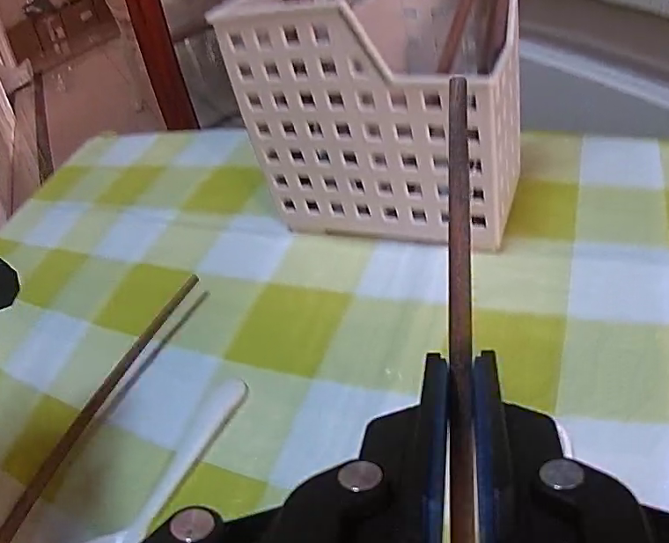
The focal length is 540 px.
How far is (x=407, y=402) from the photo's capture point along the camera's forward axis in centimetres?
23.8

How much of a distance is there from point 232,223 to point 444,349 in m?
0.184

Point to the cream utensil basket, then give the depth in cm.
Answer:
(376, 135), 26.8 cm

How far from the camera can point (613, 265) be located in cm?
26.1

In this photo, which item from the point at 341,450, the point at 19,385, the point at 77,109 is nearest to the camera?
the point at 341,450

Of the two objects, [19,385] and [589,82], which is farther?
[589,82]

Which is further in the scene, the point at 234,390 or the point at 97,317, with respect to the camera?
the point at 97,317

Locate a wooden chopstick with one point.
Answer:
(457, 231)

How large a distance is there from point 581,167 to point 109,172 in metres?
0.415

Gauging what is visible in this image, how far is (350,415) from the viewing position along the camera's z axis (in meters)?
0.239

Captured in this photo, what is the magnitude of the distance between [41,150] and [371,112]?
2957 millimetres

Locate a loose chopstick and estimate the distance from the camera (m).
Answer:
(62, 452), 0.260 m

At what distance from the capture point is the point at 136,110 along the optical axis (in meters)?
2.641

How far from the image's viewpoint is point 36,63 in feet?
14.301

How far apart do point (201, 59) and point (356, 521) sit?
1.522m

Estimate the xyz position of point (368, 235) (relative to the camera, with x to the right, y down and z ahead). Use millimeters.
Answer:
(20, -22, 327)

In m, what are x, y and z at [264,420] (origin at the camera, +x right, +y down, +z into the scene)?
(-0.035, 0.069, 0.249)

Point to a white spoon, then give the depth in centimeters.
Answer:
[205,426], 25.4 centimeters

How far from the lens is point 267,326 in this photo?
11.53 inches

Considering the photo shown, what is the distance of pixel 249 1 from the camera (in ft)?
0.895

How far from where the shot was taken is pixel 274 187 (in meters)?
0.324
